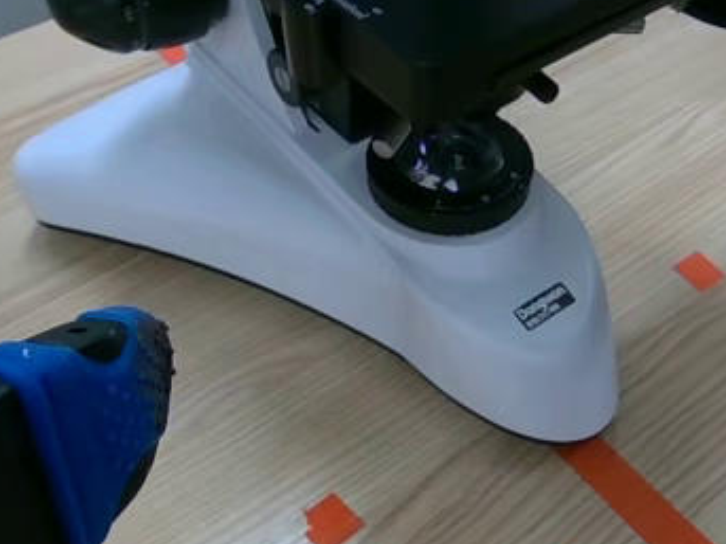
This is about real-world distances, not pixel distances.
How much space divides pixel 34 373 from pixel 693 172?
412 millimetres

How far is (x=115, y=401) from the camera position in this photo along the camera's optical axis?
103 mm

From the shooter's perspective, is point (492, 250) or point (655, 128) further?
point (655, 128)

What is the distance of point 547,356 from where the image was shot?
0.988ft

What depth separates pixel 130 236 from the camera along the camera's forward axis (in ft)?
1.26

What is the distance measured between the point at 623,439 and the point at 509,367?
0.07m

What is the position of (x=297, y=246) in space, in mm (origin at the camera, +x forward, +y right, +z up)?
(337, -26, 9)

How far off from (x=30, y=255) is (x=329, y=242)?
0.17 m

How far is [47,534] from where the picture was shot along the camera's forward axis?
9.4 centimetres

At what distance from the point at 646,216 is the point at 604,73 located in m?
0.12

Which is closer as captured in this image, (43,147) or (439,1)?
(439,1)

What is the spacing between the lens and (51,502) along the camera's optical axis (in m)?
0.09

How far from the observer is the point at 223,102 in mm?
375

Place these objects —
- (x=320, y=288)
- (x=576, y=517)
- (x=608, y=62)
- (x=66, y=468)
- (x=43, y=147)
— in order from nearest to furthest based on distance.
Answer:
1. (x=66, y=468)
2. (x=576, y=517)
3. (x=320, y=288)
4. (x=43, y=147)
5. (x=608, y=62)

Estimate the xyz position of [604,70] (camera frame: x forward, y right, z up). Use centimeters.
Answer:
(50.1, 14.4, 11.9)

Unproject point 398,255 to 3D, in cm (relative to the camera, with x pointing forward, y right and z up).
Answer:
(31.3, 1.4, 0.6)

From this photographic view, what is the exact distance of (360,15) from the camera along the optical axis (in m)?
0.21

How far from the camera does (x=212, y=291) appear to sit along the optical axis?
0.39 m

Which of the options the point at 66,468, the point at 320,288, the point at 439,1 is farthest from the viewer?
the point at 320,288

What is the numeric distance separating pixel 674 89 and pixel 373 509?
31.7cm

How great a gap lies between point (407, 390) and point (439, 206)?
86mm

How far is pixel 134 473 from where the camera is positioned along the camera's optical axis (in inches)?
4.21

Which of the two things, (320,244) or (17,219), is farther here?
(17,219)
